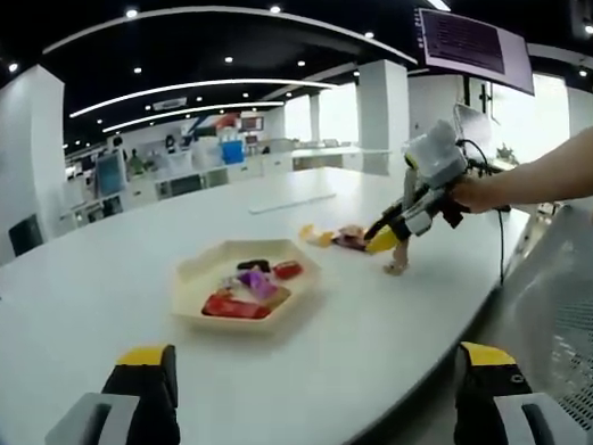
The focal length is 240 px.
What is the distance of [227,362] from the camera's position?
0.20 m

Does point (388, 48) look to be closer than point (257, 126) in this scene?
Yes

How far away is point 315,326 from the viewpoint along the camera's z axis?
24.6 cm

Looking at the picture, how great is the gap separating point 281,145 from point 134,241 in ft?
12.14

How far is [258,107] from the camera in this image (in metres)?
6.03

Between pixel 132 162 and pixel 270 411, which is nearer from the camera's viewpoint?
pixel 270 411

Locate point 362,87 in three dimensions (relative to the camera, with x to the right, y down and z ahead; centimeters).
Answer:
(128.6, -282.5, 425.5)

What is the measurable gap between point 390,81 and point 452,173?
467.3 cm

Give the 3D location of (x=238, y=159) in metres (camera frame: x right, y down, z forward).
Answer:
(-0.654, -0.706, 2.585)

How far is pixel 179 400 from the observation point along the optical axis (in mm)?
154

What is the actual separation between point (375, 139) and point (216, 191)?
411.2 centimetres

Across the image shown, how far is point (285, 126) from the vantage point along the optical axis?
595.7cm

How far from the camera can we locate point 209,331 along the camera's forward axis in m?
0.24

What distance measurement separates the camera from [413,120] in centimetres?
457.1

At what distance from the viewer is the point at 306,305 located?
0.28 metres

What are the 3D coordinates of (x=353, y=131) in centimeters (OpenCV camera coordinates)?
(129.1, -215.6, 524.3)

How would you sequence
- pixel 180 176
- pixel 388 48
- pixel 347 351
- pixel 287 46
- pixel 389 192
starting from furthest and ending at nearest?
1. pixel 287 46
2. pixel 388 48
3. pixel 180 176
4. pixel 389 192
5. pixel 347 351

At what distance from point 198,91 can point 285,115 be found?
2.42 meters

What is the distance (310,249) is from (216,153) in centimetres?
241.6

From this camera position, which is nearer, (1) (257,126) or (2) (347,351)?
(2) (347,351)

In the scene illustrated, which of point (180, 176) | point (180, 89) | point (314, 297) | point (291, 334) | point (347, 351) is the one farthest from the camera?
point (180, 89)

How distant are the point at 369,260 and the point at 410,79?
224.06 inches

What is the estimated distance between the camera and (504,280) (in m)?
0.28
